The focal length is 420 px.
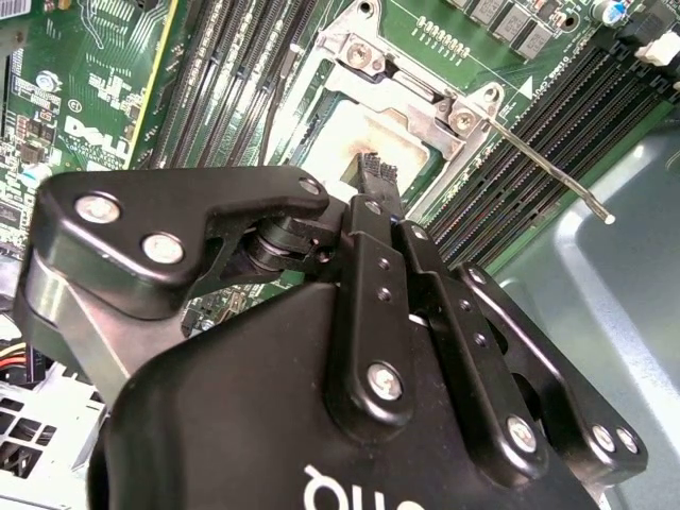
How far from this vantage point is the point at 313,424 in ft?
0.208

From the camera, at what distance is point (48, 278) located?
0.233 ft

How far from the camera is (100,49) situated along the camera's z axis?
0.157 m

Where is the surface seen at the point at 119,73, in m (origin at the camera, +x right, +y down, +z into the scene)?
(-0.085, -0.070, 0.162)

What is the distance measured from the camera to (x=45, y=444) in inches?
8.99

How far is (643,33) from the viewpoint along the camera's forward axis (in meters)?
0.130

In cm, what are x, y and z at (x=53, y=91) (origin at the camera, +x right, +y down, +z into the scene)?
(-11.4, -6.5, 16.7)

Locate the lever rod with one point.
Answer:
[531, 153]

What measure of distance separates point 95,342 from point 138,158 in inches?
4.33

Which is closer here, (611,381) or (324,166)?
(611,381)

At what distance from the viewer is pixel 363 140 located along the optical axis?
167mm

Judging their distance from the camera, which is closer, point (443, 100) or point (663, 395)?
point (663, 395)

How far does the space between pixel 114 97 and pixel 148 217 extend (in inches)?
4.75

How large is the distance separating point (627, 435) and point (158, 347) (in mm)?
104

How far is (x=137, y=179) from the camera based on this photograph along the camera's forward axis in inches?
3.28

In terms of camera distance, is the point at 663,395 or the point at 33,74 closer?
the point at 663,395

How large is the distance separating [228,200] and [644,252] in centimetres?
15.3

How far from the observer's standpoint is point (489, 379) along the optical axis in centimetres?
8.1
